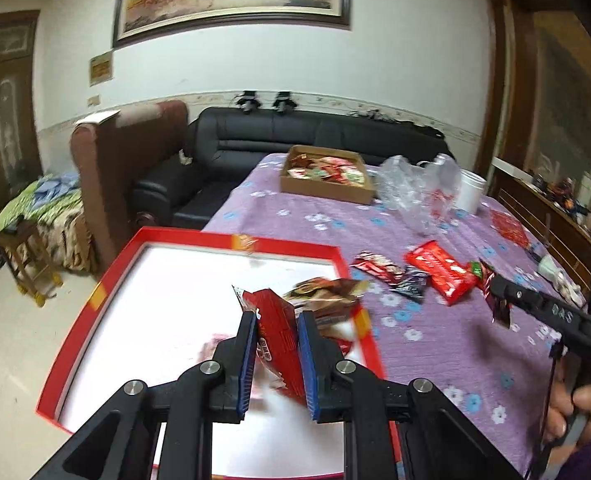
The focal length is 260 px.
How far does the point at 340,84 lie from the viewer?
1.543m

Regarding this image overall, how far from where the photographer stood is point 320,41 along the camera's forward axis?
4.507 feet

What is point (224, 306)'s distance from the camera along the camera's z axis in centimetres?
24.4

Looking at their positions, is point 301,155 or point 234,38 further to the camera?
point 234,38

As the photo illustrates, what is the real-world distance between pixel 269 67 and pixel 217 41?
0.455 m

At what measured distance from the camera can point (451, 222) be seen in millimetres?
504

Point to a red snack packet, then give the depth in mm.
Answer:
[276, 332], 109 mm

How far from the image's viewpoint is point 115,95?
5.013 ft

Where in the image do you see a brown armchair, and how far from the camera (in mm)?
(123, 167), 1062 mm

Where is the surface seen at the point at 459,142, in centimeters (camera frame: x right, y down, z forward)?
(133.8, -79.8, 164.3)

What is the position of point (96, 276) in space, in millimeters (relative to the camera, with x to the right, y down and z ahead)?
(-1215, 211, 1208)

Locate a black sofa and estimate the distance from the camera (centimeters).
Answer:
(272, 146), 150.9 centimeters

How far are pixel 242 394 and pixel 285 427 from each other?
122 mm

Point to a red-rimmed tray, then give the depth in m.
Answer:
(190, 246), 0.307 m

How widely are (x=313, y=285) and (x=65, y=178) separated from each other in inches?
83.70

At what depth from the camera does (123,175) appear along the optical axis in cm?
107.5

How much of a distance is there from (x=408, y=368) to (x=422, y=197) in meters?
0.398

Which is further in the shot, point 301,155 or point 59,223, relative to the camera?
point 59,223

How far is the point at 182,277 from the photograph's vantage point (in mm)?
266

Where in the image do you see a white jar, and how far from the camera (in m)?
(471, 192), 0.555 m

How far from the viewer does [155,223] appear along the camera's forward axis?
4.000ft

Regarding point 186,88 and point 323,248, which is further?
point 186,88

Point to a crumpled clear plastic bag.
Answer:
[417, 192]
